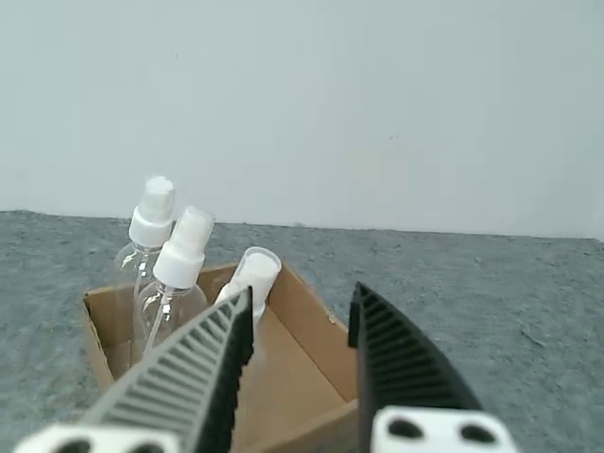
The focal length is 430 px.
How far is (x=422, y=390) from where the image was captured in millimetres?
87

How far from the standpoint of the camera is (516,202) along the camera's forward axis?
2.154ft

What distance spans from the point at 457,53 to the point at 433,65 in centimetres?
3.1

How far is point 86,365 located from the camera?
304 millimetres

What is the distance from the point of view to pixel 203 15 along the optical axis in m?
0.412

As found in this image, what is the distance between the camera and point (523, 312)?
49.0cm

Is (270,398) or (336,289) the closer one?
(270,398)

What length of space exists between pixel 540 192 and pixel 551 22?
247 mm

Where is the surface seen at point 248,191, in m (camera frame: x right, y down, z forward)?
(-0.065, -0.043, 0.519)

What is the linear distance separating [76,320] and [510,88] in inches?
21.58

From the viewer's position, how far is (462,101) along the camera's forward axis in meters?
0.540

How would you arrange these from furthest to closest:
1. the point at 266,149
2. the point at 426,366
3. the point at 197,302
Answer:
the point at 266,149
the point at 197,302
the point at 426,366

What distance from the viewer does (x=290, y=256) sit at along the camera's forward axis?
491 millimetres

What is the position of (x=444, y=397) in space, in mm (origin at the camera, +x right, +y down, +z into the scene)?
(28, 33, 84)

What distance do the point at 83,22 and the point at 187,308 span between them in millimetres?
302

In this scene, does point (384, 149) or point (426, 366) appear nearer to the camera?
point (426, 366)

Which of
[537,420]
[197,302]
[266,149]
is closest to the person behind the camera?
[197,302]

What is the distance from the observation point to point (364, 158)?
1.778ft

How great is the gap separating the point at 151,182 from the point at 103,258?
0.212 metres

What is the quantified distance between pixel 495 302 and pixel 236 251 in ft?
0.991

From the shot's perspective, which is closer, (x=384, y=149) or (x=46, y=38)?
(x=46, y=38)

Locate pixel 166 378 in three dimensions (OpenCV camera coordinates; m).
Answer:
(-0.028, 0.032, 0.090)

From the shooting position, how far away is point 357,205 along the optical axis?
1.886 feet
